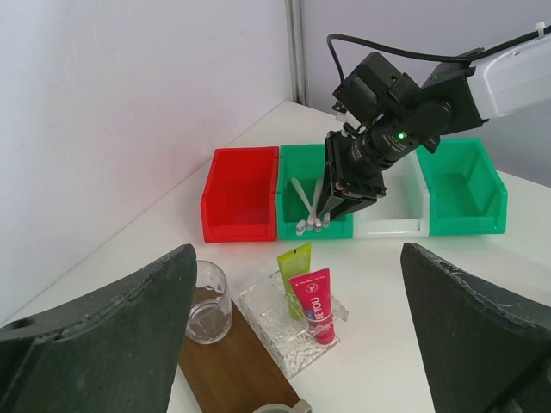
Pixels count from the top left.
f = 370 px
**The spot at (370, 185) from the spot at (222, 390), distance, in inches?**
12.7

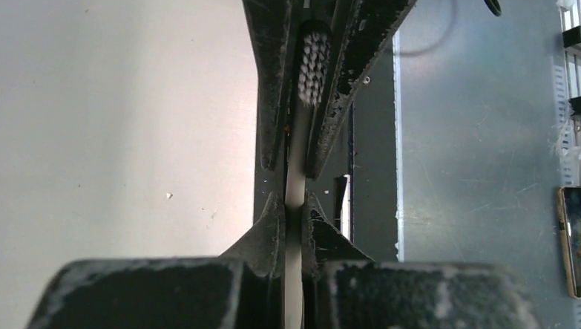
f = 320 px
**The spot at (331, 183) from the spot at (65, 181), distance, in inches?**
8.6

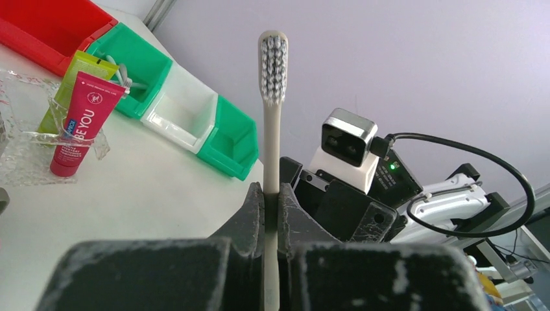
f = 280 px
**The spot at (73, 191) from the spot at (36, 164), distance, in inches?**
2.1

